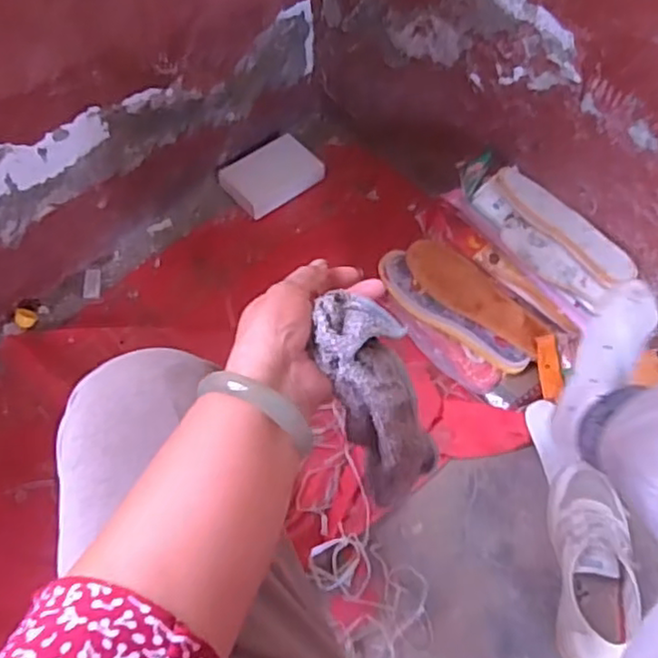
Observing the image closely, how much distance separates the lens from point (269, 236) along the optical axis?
1108 mm

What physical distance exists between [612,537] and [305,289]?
57.1 cm

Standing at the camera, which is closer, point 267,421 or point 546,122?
point 267,421

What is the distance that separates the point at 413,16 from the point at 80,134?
0.49m

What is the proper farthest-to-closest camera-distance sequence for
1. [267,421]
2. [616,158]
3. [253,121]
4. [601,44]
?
[253,121] > [616,158] > [601,44] > [267,421]

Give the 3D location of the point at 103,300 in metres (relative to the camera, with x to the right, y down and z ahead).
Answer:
(-0.345, -0.045, 1.047)

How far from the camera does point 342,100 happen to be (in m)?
1.18

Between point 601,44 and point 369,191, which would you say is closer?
point 601,44

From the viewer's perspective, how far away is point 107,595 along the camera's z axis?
30.3 centimetres

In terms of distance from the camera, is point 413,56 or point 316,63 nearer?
point 413,56

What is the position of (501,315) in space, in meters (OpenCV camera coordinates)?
(0.247, -0.020, 0.944)

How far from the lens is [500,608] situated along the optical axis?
837mm

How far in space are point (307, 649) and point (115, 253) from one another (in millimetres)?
811

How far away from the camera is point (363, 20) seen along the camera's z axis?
1023 mm

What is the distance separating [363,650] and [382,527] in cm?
14.2

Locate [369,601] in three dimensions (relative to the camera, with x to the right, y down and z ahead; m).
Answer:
(0.050, 0.328, 0.822)

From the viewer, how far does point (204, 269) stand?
107.5 centimetres

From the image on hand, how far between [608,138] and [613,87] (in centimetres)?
6.9

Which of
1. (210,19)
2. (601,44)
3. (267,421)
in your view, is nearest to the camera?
(267,421)

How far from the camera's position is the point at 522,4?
799 millimetres

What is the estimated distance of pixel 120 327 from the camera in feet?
3.37

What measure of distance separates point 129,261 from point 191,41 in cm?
35.2

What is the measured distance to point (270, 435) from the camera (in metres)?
0.38
